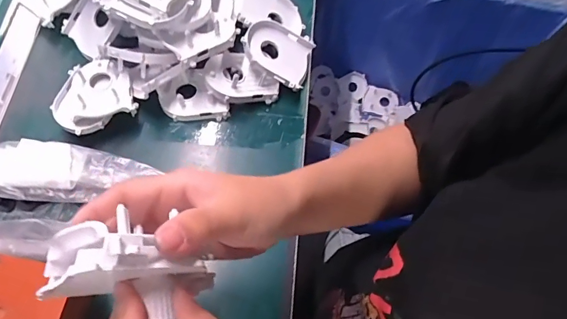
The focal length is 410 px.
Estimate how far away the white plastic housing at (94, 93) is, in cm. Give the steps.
Edges: (52, 114), (130, 81)
True size ≈ 9.3 cm
Size in the image = √((130 - 52)² + (114 - 81)²) = 85 px
Distance from the camera = focal length × true size / size in the image = 410 × 9.3 / 85 = 44.9 cm
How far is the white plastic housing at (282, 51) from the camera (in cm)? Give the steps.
Edges: (243, 37), (307, 72)
True size ≈ 8.2 cm
Size in the image = √((307 - 243)² + (72 - 37)²) = 73 px
Distance from the camera = focal length × true size / size in the image = 410 × 8.2 / 73 = 46.1 cm
